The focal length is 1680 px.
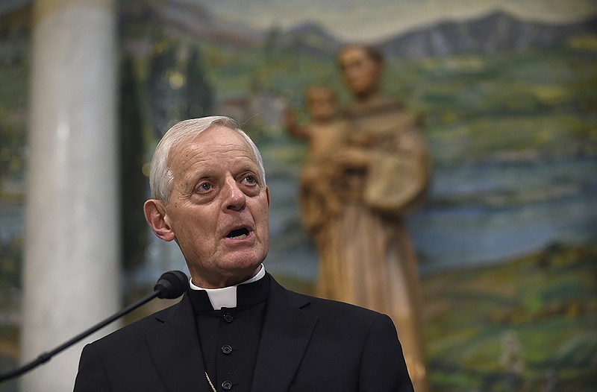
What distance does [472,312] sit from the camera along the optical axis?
14539 mm

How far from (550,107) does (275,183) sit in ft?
8.54

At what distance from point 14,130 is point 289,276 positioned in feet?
9.35

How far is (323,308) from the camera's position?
4.89 m

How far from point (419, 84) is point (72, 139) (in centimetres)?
352

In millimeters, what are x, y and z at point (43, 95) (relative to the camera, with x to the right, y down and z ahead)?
(-2101, -827, 13836)

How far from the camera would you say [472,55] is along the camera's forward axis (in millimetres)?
15570

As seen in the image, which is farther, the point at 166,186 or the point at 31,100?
the point at 31,100

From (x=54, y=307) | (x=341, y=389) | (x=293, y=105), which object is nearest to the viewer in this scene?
(x=341, y=389)

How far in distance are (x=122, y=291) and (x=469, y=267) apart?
3.06 metres

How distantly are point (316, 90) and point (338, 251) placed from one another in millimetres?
1549

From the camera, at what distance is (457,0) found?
15.8 metres

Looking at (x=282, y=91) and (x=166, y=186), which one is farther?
(x=282, y=91)

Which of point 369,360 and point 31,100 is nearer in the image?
point 369,360

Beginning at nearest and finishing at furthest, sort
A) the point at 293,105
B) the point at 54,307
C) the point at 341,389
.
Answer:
1. the point at 341,389
2. the point at 54,307
3. the point at 293,105

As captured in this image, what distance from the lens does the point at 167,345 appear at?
476cm

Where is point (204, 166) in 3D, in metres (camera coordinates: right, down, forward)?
(-0.27, -0.08, 4.82)

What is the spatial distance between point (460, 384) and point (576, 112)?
2.82 meters

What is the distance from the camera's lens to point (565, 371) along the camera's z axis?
46.9 feet

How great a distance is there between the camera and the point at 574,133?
1520 cm

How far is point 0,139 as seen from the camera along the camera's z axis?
50.0 ft

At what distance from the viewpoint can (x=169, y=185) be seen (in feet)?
16.5

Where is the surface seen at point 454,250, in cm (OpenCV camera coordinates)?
(138, 48, 1490)
